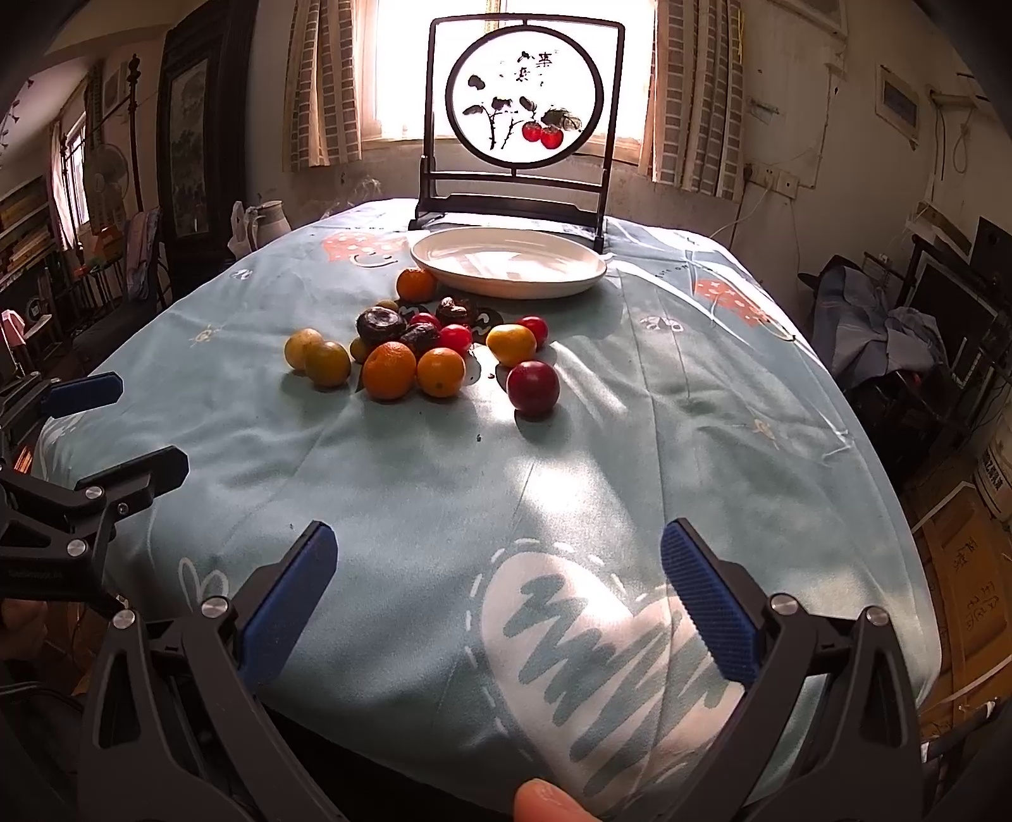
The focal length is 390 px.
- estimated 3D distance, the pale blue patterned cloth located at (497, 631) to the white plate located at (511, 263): 0.478m.
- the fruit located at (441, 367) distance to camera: 0.285m.
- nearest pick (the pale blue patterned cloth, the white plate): The pale blue patterned cloth.
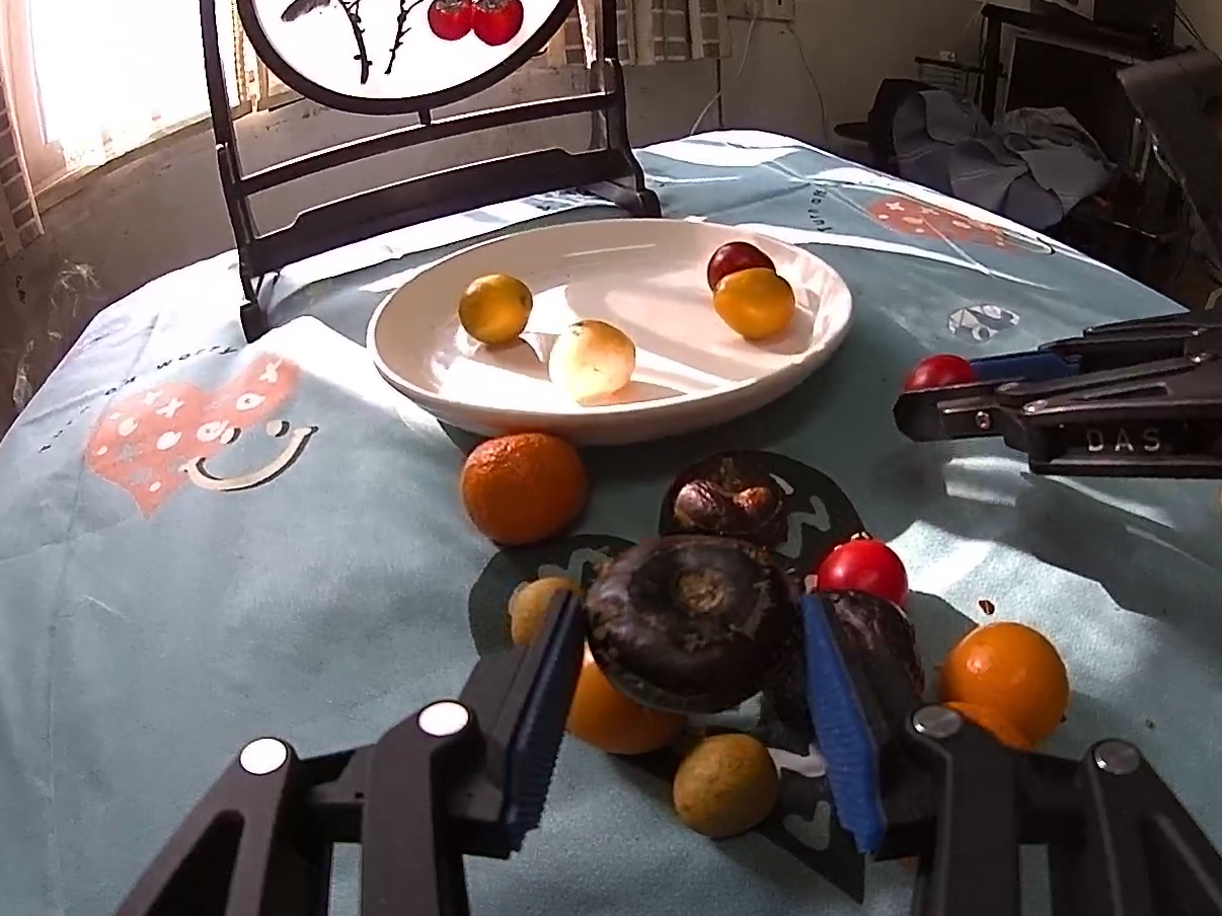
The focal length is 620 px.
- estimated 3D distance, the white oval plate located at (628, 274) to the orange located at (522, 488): 0.239m.
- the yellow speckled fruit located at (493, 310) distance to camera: 0.308m.
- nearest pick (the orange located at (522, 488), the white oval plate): The orange.
